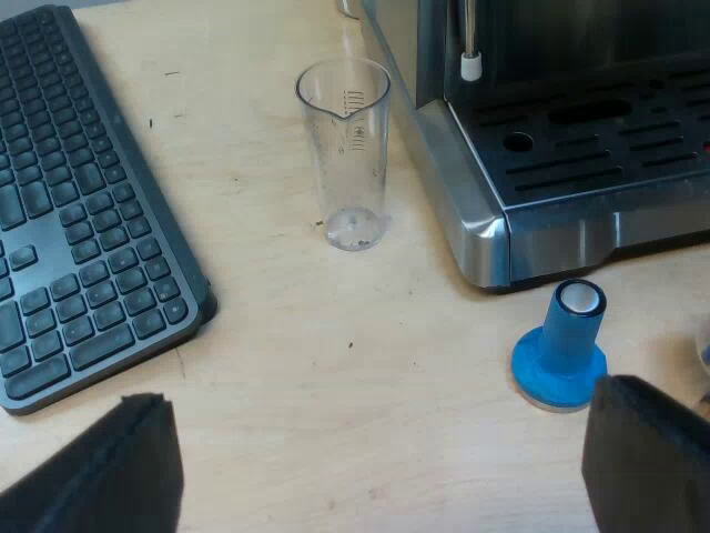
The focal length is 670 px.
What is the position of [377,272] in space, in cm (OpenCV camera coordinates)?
(0.9, -0.7, 43.3)

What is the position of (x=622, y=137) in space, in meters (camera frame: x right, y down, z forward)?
(0.160, -0.091, 0.421)

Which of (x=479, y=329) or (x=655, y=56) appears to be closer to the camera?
(x=479, y=329)

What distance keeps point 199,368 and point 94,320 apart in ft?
0.227

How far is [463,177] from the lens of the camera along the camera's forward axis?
40.7cm

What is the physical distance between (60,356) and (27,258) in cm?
8.7

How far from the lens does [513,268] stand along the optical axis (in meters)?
0.394

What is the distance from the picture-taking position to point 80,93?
0.541m

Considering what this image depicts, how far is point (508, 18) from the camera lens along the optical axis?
422 millimetres

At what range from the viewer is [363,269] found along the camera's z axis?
0.435 metres

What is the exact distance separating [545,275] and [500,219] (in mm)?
65

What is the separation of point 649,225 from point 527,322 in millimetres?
90

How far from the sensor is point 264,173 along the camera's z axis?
500 mm

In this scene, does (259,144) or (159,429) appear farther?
(259,144)

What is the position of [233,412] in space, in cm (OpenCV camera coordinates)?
(-7.2, 7.1, 37.2)

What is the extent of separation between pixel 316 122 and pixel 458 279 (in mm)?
135

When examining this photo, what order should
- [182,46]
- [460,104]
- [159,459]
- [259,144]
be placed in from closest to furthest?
[159,459] → [460,104] → [259,144] → [182,46]

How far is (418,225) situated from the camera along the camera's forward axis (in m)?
0.458

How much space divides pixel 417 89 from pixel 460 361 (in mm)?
185

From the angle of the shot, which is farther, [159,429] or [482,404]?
[482,404]

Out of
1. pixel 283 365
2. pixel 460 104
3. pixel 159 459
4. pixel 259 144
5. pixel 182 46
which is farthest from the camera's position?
pixel 182 46

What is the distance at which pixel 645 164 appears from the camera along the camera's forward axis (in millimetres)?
404

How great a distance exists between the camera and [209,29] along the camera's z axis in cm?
63.1
